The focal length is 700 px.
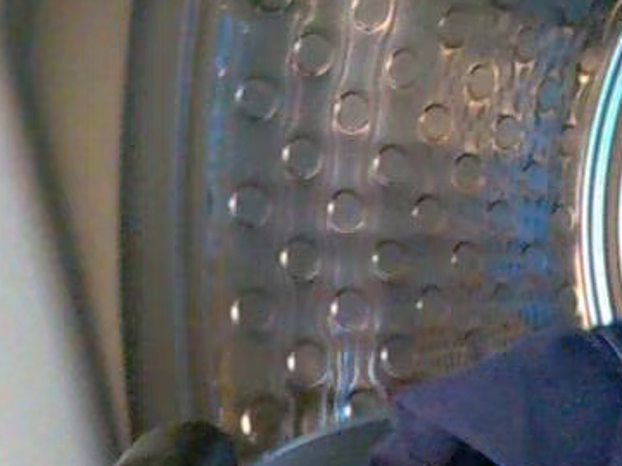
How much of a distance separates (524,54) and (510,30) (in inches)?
0.89

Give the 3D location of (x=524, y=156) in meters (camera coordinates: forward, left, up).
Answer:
(0.468, -0.145, 0.052)

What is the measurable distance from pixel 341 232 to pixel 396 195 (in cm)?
4.9

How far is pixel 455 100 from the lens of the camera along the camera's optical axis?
432mm

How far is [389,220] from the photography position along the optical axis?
0.395 m

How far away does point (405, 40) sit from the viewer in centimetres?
38.7

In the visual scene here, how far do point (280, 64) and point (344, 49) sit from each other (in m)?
0.042

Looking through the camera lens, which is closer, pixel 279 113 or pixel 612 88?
pixel 279 113

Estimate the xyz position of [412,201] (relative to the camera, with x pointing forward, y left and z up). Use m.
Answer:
(0.410, -0.060, 0.019)

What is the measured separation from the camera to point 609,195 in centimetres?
48.0

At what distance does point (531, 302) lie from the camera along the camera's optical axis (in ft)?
1.528

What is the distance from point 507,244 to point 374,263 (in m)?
0.124

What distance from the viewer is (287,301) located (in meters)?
0.343

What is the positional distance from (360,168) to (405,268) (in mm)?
63

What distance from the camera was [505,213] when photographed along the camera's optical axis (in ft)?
1.510

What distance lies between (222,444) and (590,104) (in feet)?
1.488

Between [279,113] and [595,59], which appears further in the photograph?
[595,59]

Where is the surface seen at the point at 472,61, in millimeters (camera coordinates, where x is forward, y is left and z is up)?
(434, -102, 108)

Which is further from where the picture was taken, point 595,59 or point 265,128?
point 595,59

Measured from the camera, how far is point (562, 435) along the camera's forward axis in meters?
0.083

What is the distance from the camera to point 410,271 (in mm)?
397
